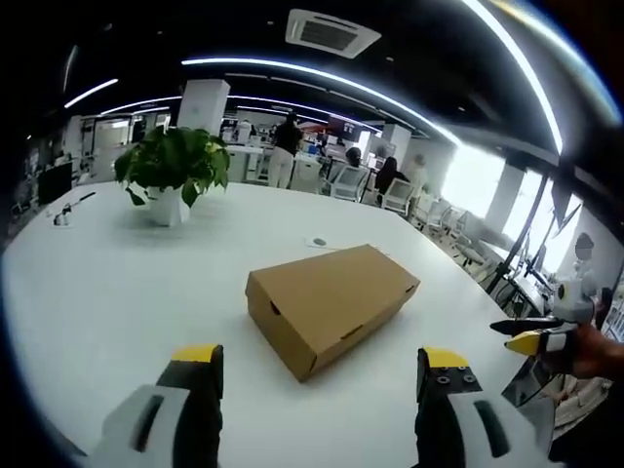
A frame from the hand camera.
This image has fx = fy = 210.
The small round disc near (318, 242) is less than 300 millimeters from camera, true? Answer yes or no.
No.

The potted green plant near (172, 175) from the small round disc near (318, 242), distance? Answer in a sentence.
A string stretched from the potted green plant near (172, 175) to the small round disc near (318, 242) would measure 459 millimeters.

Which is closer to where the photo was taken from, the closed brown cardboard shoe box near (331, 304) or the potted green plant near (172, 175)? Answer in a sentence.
Comparing the closed brown cardboard shoe box near (331, 304) with the potted green plant near (172, 175), the nearer to the camera is the closed brown cardboard shoe box.

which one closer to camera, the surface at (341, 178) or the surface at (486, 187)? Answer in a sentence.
When the surface at (341, 178) and the surface at (486, 187) are compared by distance to the camera, the closer is the surface at (341, 178).

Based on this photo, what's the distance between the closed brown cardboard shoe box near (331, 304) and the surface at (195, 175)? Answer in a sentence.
A string stretched from the closed brown cardboard shoe box near (331, 304) to the surface at (195, 175) would measure 467 millimeters.

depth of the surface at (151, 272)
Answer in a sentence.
The distance between the lens and the surface at (151, 272) is 322 millimeters.

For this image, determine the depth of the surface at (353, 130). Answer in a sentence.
The z-distance from the camera to the surface at (353, 130) is 2816 millimeters.

